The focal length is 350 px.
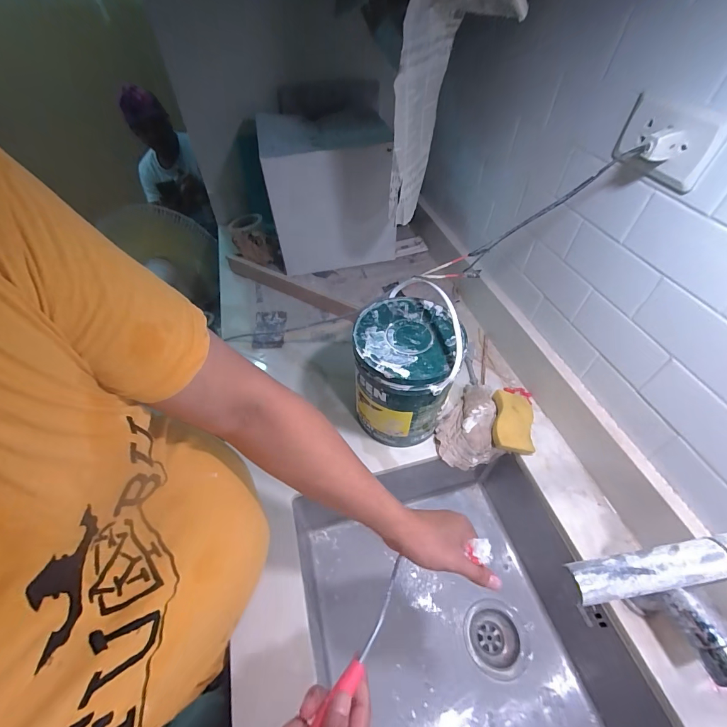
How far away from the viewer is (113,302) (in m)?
0.224

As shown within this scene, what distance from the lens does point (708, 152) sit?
36.7 cm

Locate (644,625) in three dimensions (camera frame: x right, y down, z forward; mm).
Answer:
(379, 354, 471)

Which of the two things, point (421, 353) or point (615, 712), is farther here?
point (615, 712)

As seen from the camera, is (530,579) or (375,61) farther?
(375,61)

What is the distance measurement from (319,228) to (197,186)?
1011 mm

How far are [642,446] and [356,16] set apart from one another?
0.973 m

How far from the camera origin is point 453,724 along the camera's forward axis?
56.8 cm

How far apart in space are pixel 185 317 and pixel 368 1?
2.493ft

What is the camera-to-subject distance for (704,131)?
1.206 ft

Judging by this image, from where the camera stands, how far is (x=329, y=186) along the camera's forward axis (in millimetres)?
801

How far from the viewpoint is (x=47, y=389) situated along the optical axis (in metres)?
0.184

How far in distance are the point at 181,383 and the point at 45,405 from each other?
90 mm

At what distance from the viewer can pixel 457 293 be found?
0.892 metres

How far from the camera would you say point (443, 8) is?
471 millimetres

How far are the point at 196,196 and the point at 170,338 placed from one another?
1732mm

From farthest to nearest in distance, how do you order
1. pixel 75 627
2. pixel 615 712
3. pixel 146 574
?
pixel 615 712, pixel 146 574, pixel 75 627

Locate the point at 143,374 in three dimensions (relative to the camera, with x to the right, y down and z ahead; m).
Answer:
(-0.154, 0.008, 0.245)

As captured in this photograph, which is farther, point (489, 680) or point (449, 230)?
point (449, 230)

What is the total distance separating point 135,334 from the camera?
0.771 feet

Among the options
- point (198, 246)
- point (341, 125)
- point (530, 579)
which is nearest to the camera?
point (530, 579)

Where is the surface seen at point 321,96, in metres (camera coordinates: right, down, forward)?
(-0.134, -0.853, 1.116)

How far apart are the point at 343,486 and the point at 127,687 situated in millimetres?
223
